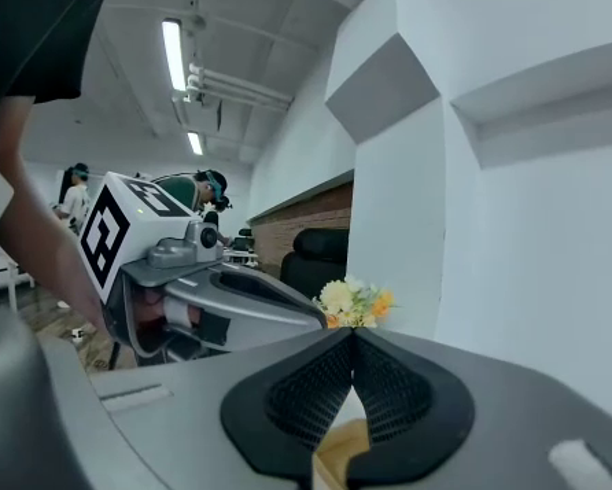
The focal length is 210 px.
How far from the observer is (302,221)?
6.079 ft

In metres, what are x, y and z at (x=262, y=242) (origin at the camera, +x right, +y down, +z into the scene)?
(-0.734, -0.042, 3.556)

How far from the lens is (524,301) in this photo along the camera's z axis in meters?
0.31

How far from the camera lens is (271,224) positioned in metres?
3.06

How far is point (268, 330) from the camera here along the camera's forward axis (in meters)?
0.12

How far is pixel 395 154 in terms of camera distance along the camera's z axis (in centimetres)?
52.8

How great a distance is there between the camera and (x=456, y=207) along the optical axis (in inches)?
15.22

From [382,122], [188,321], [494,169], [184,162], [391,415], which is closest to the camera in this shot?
[391,415]

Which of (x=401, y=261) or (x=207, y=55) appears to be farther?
(x=207, y=55)

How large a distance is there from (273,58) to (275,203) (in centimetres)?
172.8

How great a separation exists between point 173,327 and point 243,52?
122.80 inches

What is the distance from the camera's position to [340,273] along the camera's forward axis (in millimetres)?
946

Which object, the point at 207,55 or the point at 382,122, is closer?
the point at 382,122

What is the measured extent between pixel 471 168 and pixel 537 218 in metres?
0.22

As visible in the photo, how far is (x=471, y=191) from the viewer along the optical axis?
413mm

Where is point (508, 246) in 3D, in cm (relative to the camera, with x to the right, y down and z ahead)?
(49.2, 1.5, 36.0)

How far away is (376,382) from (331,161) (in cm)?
113.7

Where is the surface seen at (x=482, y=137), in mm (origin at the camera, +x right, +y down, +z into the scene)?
(494, -307, 408)

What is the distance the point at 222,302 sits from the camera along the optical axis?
11.8 centimetres

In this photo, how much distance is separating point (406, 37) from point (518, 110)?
1.159 feet

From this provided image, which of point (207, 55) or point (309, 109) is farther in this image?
point (207, 55)

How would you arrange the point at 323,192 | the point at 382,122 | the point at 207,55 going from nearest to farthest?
the point at 382,122 < the point at 323,192 < the point at 207,55

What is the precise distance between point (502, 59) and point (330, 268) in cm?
99.2
